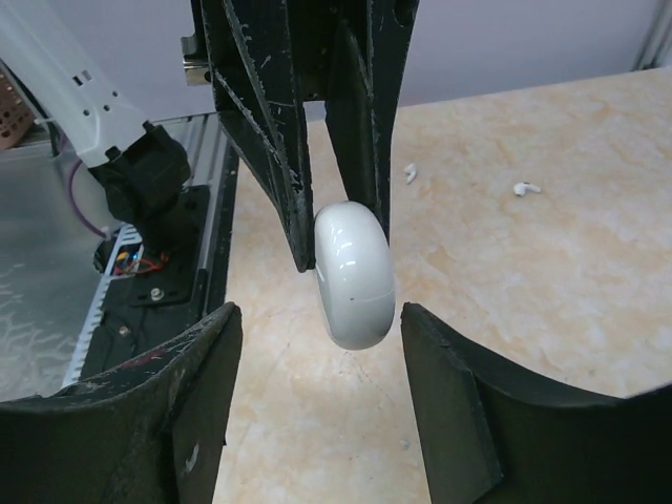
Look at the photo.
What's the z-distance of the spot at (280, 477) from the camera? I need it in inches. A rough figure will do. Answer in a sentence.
It's about 13 inches away.
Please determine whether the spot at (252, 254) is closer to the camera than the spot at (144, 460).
No.
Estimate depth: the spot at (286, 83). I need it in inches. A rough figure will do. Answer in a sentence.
The camera is 5 inches from the spot at (286, 83).
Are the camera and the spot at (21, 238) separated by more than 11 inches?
Yes.
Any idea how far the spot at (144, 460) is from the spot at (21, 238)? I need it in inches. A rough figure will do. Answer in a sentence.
I get 25 inches.
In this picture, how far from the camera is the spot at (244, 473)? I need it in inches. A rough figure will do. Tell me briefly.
Looks like 13 inches.
